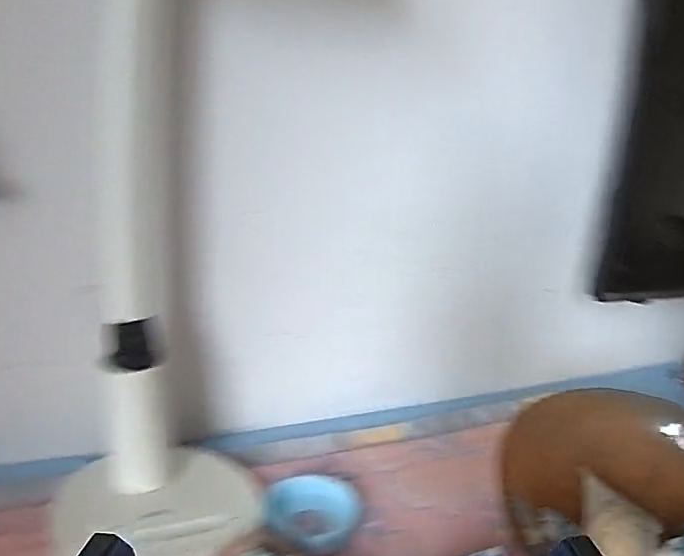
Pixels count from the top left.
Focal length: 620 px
- the surface at (515, 464) depth: 41.9 cm
- the surface at (271, 474) distance to camera: 46.6 cm
- the surface at (139, 457)–the surface at (308, 354) distance: 17.3 cm
- depth separation the surface at (139, 457) to the surface at (308, 354): 11.5 cm
- the surface at (100, 431) camera depth: 46.9 cm
- the surface at (673, 121) distance from viewpoint: 43.2 cm
